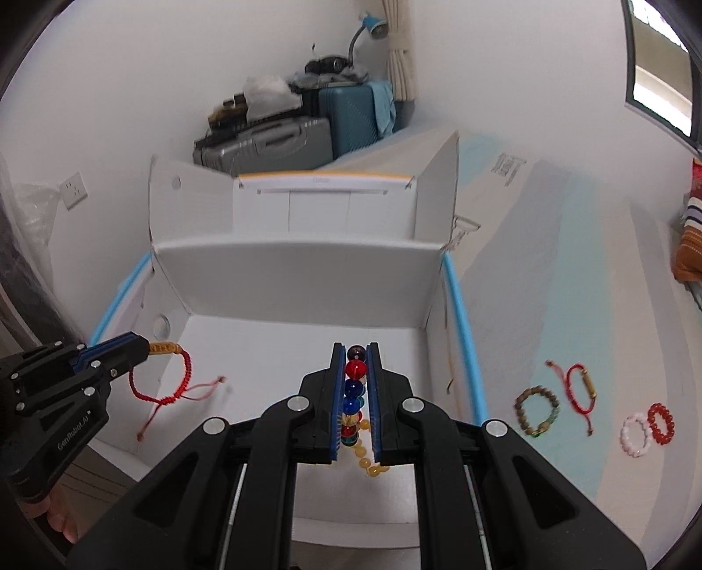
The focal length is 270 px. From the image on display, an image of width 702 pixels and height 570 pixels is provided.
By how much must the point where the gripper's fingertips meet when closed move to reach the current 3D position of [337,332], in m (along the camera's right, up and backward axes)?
(-0.026, -0.019, -0.192)

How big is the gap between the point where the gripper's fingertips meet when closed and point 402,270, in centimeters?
14.8

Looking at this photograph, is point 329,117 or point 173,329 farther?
point 329,117

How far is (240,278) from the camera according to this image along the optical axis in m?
0.284

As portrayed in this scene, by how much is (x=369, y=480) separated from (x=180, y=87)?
3.537 feet

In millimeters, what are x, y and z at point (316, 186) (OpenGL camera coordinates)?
(-74, 176, -453)

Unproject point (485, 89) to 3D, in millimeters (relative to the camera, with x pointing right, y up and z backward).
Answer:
(538, 834, -829)

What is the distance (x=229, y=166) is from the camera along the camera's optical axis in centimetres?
62.7

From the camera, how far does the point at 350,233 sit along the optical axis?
470 mm

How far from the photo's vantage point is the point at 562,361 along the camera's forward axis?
0.875 feet

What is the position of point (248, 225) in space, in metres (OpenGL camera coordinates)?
(-0.207, 0.114, -0.473)

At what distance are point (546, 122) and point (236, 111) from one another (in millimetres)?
1159

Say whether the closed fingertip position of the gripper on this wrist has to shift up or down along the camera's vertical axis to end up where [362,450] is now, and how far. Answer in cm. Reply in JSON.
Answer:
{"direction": "down", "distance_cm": 11.6}

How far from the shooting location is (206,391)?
257 mm

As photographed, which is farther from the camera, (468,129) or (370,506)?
(468,129)

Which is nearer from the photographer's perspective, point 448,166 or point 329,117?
point 448,166

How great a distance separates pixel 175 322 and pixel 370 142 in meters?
1.006

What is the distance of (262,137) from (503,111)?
3.145 feet

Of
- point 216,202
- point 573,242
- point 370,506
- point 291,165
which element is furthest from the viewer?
point 291,165

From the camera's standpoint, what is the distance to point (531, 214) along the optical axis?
570 millimetres

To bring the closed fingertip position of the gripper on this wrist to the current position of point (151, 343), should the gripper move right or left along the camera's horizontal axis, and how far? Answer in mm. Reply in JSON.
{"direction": "left", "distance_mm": 146}

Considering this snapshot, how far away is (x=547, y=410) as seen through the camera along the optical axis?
0.221m

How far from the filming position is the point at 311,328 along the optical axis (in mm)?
324

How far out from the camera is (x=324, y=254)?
25.6cm

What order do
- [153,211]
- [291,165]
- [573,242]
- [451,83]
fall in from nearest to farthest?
[153,211] < [573,242] < [291,165] < [451,83]

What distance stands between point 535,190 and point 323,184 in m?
0.657

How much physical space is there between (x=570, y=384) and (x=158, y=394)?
1.670ft
